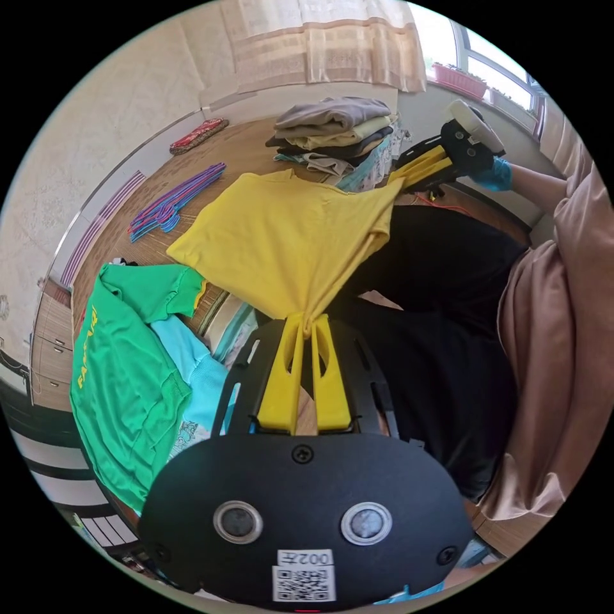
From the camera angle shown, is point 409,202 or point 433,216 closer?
point 433,216

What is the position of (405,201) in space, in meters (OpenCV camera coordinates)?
(0.671, -0.777, 1.030)

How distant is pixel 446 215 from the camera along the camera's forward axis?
0.708 ft

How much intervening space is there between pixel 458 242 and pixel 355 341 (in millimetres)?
241

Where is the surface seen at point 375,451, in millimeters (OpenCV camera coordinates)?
(20, 44, 45)

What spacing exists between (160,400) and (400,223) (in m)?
0.492

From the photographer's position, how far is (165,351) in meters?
0.238

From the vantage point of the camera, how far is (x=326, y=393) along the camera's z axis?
2.78 inches

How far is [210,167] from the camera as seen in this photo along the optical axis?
0.463 m

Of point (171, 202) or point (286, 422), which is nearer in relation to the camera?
point (286, 422)

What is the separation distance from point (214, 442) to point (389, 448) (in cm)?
5.8

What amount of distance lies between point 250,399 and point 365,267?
312mm

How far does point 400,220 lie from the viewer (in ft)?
0.812

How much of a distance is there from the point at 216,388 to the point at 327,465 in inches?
9.33

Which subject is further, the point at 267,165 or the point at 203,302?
the point at 267,165

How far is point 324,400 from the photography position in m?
0.068

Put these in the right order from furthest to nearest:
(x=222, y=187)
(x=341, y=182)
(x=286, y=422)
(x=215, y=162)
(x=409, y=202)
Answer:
1. (x=409, y=202)
2. (x=215, y=162)
3. (x=222, y=187)
4. (x=341, y=182)
5. (x=286, y=422)

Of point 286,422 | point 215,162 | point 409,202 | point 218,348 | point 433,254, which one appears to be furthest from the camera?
point 409,202

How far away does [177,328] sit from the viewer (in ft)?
0.850

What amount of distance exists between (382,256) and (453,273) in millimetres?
119

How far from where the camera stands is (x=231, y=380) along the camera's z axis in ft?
0.246

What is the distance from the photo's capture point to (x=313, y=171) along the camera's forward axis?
420mm

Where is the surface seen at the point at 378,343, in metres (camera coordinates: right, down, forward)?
(0.080, 0.036, 0.203)
